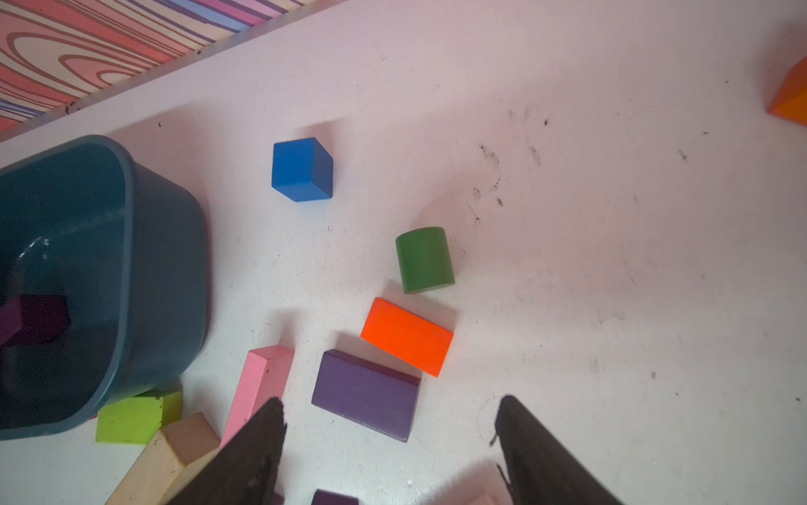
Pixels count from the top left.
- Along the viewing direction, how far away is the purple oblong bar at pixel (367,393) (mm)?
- Depth: 167 millimeters.
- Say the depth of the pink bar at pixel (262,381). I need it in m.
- Somewhere near 0.170 meters.
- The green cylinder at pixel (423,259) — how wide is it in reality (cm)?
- Roughly 2.9 centimeters.
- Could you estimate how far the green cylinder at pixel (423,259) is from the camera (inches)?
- Around 6.1 inches.
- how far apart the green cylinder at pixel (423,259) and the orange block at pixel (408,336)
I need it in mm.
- I get 45 millimeters.
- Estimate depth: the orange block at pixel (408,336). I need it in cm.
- It's roughly 16.6 centimeters from the lens.
